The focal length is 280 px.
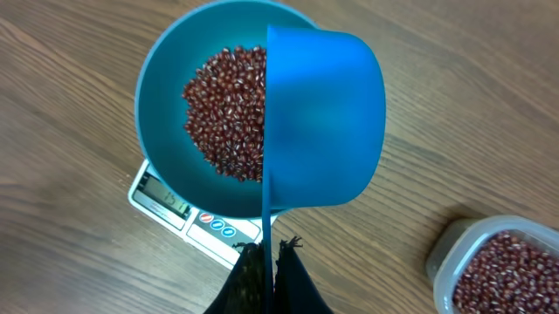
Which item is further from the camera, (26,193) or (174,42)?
(26,193)

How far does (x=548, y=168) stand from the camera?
29.7cm

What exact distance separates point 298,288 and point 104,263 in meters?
0.357

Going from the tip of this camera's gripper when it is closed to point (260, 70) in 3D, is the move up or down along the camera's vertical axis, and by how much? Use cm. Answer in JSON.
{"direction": "up", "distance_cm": 11.2}

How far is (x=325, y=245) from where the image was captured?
1.038 ft

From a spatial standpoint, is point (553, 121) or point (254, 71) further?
point (553, 121)

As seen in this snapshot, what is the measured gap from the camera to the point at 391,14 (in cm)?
30.0

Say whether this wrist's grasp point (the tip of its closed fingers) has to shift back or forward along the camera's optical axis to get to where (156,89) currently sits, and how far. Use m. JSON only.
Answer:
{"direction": "forward", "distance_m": 0.137}

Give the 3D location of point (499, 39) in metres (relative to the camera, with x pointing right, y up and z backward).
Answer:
(0.233, 0.122, -0.294)

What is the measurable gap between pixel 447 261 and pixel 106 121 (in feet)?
1.243

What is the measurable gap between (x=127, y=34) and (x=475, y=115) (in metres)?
0.394

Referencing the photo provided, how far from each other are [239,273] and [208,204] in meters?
0.164

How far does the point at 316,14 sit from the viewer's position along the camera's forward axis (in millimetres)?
305

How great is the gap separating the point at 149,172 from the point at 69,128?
0.119m

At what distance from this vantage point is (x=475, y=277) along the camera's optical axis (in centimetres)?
28.4

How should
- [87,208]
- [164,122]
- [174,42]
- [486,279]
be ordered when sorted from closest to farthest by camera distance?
1. [174,42]
2. [164,122]
3. [486,279]
4. [87,208]

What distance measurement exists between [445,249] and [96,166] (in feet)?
1.271

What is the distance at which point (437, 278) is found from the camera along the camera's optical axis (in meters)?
0.247

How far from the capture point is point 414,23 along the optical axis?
298 millimetres

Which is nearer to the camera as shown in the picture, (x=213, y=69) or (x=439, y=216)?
(x=213, y=69)

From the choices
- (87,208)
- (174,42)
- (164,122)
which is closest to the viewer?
(174,42)

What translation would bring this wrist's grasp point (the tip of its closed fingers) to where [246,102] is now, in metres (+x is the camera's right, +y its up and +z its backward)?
(-0.027, 0.083, -0.161)

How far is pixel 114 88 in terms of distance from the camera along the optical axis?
0.323 metres

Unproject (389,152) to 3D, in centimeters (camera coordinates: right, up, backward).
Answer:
(12.2, 0.4, -30.7)

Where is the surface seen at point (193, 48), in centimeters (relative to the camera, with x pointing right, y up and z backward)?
(-7.2, 9.2, -24.2)

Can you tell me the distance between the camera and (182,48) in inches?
9.19

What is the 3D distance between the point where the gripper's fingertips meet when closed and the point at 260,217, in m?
0.120
